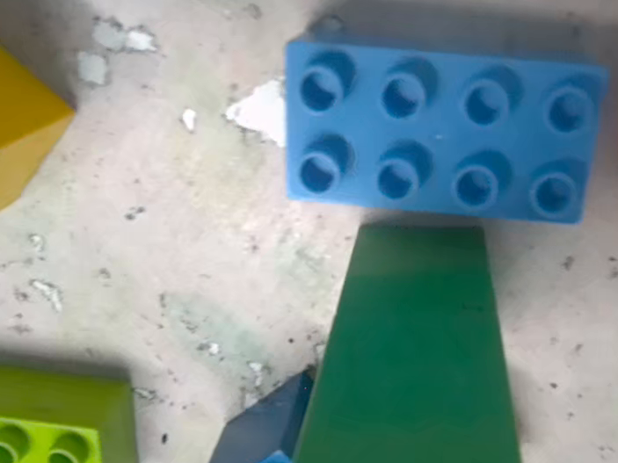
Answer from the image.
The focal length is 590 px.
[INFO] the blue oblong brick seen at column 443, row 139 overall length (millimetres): 64
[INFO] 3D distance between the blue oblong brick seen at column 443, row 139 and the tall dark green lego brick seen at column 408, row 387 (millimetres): 49
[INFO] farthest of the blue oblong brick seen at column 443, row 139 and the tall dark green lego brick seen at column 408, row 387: blue oblong brick
